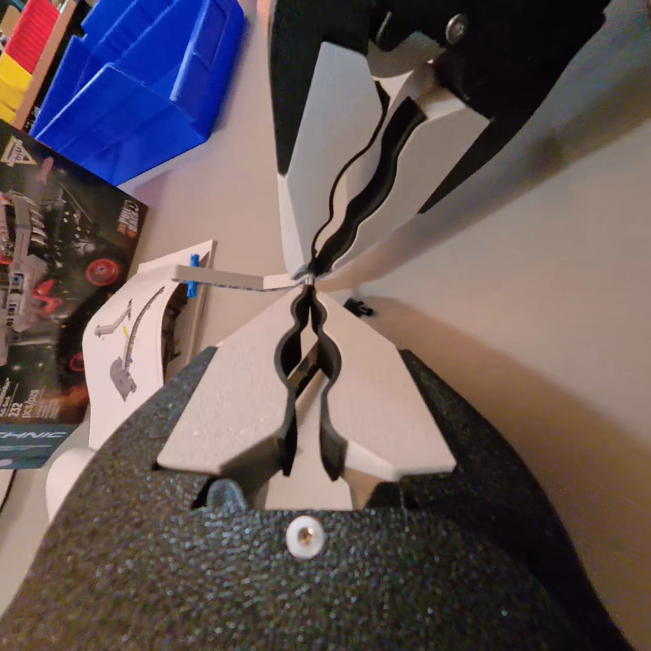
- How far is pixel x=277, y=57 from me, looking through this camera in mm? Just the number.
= 84
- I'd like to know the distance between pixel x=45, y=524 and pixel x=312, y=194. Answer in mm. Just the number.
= 410
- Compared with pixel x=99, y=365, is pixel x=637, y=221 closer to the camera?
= yes
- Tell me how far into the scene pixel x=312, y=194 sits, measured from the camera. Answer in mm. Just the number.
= 120
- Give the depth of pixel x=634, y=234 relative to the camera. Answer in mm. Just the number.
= 127
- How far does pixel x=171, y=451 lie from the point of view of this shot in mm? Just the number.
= 65
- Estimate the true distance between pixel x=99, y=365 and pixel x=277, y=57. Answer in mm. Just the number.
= 288
